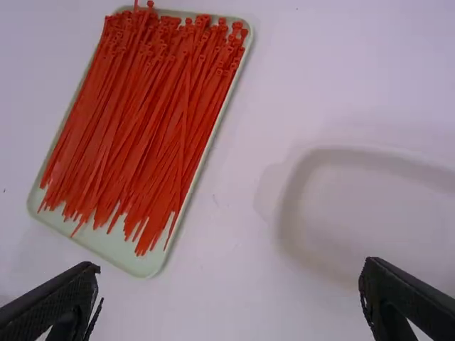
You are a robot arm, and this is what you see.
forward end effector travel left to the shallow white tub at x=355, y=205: 18.3 cm
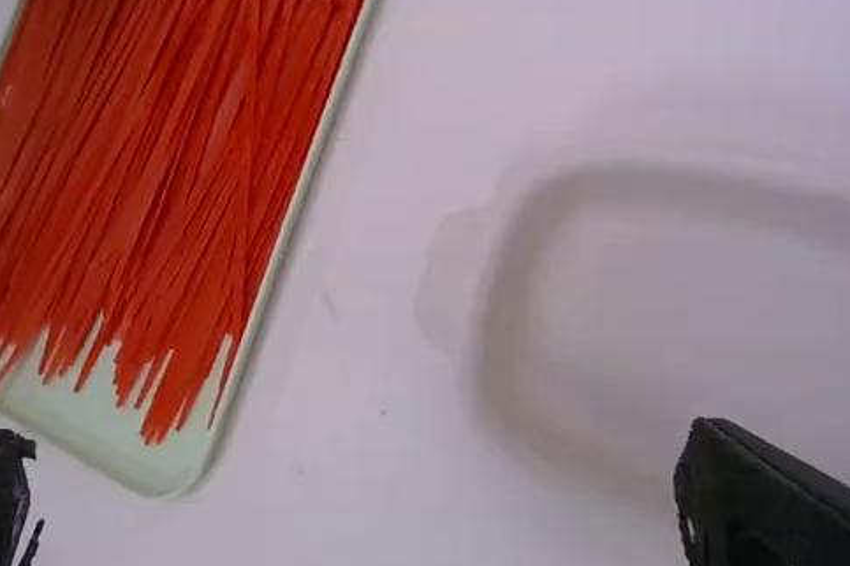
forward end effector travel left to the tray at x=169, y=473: 19.8 cm
